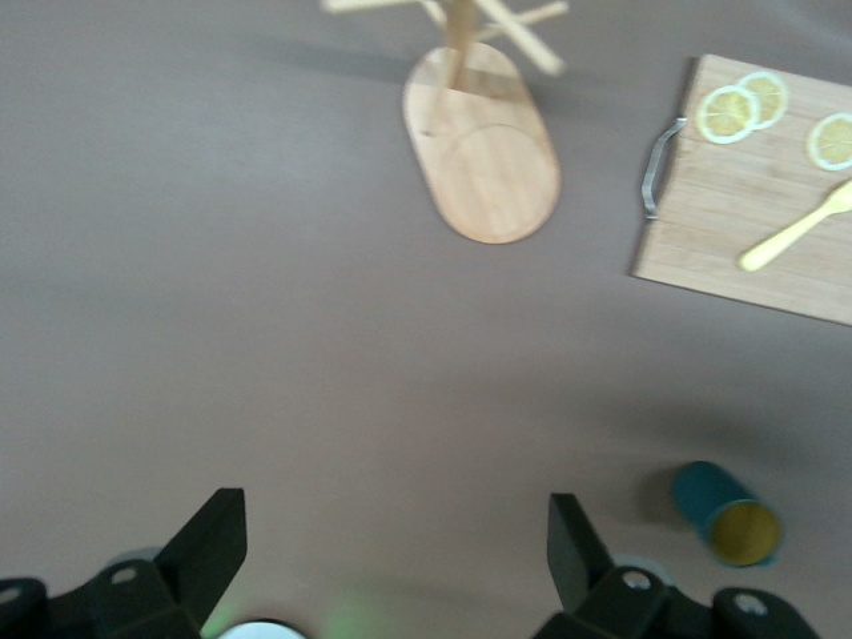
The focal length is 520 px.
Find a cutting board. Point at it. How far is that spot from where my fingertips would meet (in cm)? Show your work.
Where the fingertips would meet: pixel (397, 520), depth ≈ 16.4 cm
Cutting board: pixel (726, 196), depth ≈ 55.9 cm
Forward = object depth − fingertip depth = 55.9 − 16.4 = 39.5 cm
Right of the fingertips ≈ 33.3 cm
Down from the fingertips ≈ -20.3 cm
Distance = √(forward² + right² + down²) = √(39.5² + 33.3² + (-20.3)²) = 55.5 cm
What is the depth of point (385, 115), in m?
0.568
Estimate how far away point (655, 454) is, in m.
0.637
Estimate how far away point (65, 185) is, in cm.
59.2
